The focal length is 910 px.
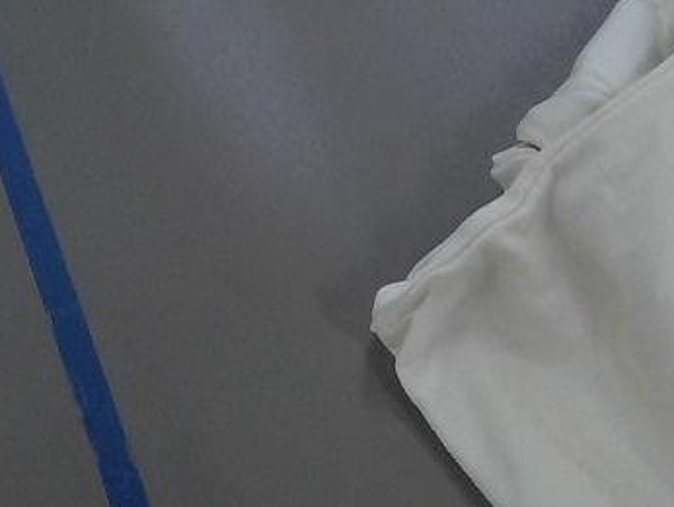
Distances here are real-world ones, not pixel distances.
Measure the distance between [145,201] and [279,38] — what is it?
0.239 ft

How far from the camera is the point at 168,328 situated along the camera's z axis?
0.281 metres

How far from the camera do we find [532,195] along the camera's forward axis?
0.933 feet

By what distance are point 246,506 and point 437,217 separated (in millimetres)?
105

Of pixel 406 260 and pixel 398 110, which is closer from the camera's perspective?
pixel 406 260

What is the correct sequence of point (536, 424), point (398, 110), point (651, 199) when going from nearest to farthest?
point (536, 424), point (651, 199), point (398, 110)

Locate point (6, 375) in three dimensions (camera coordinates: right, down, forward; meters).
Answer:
(-0.097, 0.036, 0.280)

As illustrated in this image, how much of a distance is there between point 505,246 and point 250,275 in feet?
0.261

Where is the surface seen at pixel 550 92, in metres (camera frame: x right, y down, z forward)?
(0.072, -0.054, 0.303)

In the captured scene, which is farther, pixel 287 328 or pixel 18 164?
pixel 18 164

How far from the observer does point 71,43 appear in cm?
32.3

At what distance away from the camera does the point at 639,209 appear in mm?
280

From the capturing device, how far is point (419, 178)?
29.4 cm

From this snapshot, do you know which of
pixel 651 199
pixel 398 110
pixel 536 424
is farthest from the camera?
pixel 398 110

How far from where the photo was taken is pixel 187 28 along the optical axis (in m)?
0.322

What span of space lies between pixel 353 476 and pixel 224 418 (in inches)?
1.64

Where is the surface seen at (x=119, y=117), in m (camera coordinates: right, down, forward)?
(-0.070, -0.044, 0.310)

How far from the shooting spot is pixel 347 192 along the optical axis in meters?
0.294

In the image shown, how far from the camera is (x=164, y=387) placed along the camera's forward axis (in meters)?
0.274

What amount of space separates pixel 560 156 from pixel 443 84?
0.047 meters

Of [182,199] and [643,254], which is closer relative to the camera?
[643,254]

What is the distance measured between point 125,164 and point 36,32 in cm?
6.1

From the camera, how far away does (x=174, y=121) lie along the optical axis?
308 mm
